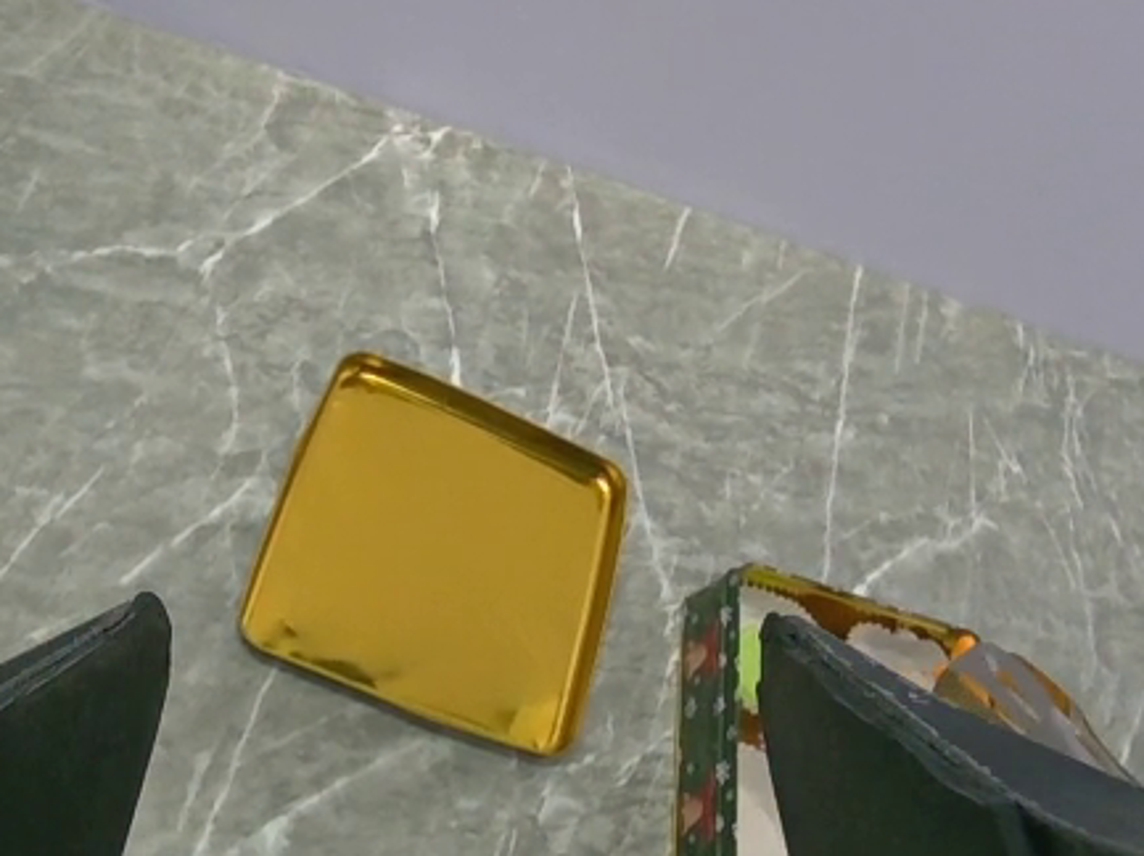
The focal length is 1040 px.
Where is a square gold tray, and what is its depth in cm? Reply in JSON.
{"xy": [437, 561], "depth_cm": 52.9}
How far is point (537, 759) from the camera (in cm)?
50.9
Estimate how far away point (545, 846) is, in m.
0.49
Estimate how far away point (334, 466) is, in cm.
52.7
